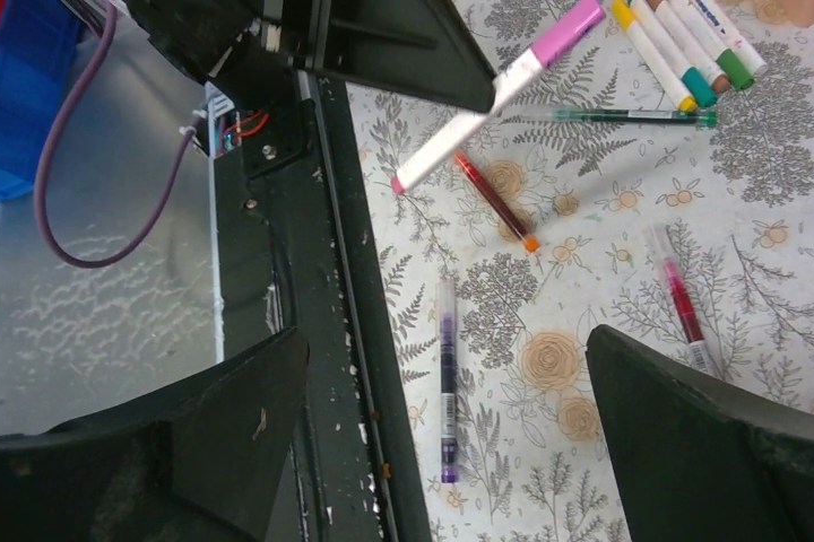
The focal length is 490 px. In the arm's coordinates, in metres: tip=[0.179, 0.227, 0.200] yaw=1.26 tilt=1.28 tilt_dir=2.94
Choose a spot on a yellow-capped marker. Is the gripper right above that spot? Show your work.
Yellow-capped marker: at (669, 81)
Where the gripper would land: (553, 409)
Offset right in the picture ~ 0.106 m
Offset up in the picture ~ 0.228 m
Picture right, in the arm's axes = (cos(yaw), sin(yaw)) = (cos(1.26), sin(1.26)) = (0.306, 0.952)
Picture up, in the arm's axes = (-sin(yaw), cos(yaw)) = (-0.952, 0.306)
Move = offset right * picture right + offset up * picture up = 0.106 * (0.306, 0.952) + 0.228 * (-0.952, 0.306) = (-0.185, 0.171) m
Target = tip + move = (0.179, 0.227) + (-0.185, 0.171) = (-0.006, 0.398) m
Length of the move = sqrt((-0.185)**2 + 0.171**2) = 0.252 m
Lined up (within 0.02 m)? 0.252 >= 0.02, so no
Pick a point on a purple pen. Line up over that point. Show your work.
Purple pen: at (447, 288)
Where the gripper would land: (553, 409)
Offset right in the picture ~ -0.070 m
Offset up in the picture ~ 0.090 m
Picture right, in the arm's axes = (cos(yaw), sin(yaw)) = (cos(1.26), sin(1.26)) = (0.306, 0.952)
Picture up, in the arm's axes = (-sin(yaw), cos(yaw)) = (-0.952, 0.306)
Move = offset right * picture right + offset up * picture up = -0.070 * (0.306, 0.952) + 0.090 * (-0.952, 0.306) = (-0.107, -0.039) m
Target = tip + move = (0.179, 0.227) + (-0.107, -0.039) = (0.072, 0.188) m
Length of the move = sqrt((-0.107)**2 + (-0.039)**2) = 0.114 m
Lined up before moving (within 0.02 m)? 0.114 >= 0.02, so no
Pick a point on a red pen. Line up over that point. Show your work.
Red pen: at (669, 276)
Where the gripper would land: (553, 409)
Offset right in the picture ~ 0.082 m
Offset up in the picture ~ 0.079 m
Picture right, in the arm's axes = (cos(yaw), sin(yaw)) = (cos(1.26), sin(1.26)) = (0.306, 0.952)
Picture up, in the arm's axes = (-sin(yaw), cos(yaw)) = (-0.952, 0.306)
Move = offset right * picture right + offset up * picture up = 0.082 * (0.306, 0.952) + 0.079 * (-0.952, 0.306) = (-0.050, 0.102) m
Target = tip + move = (0.179, 0.227) + (-0.050, 0.102) = (0.129, 0.329) m
Length of the move = sqrt((-0.050)**2 + 0.102**2) = 0.114 m
Lined up before moving (within 0.02 m)? 0.114 >= 0.02, so no
